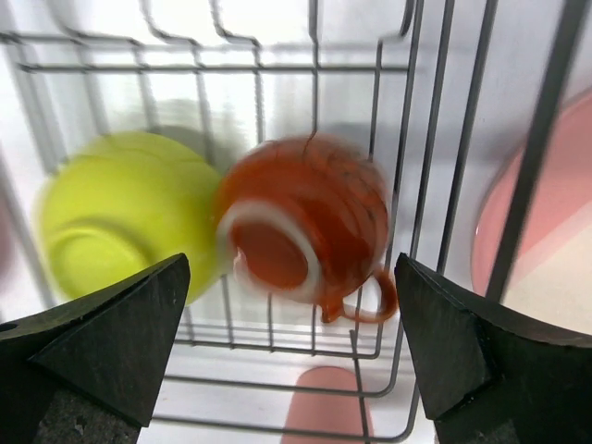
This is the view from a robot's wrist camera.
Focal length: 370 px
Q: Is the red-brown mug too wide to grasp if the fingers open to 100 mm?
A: No.
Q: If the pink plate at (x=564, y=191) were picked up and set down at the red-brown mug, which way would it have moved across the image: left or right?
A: left
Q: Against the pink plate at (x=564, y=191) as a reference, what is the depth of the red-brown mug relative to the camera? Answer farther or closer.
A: closer
